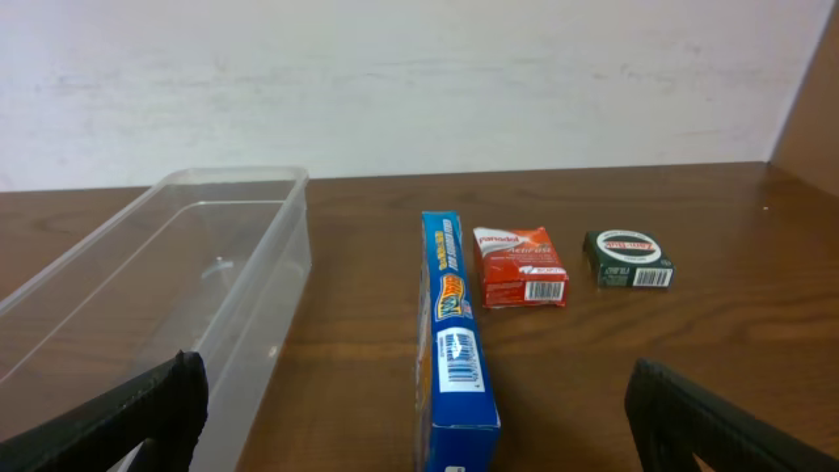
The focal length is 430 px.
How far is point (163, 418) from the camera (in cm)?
8.0
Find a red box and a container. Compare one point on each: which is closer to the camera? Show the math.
Red box: at (522, 274), depth ≈ 35.1 cm
Container: at (181, 279), depth ≈ 39.5 cm
Compare the depths: 35.1 < 39.5
Answer: red box
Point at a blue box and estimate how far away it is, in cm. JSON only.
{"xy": [459, 424], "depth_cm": 15.8}
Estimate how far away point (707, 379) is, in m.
0.29
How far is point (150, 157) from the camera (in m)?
0.58
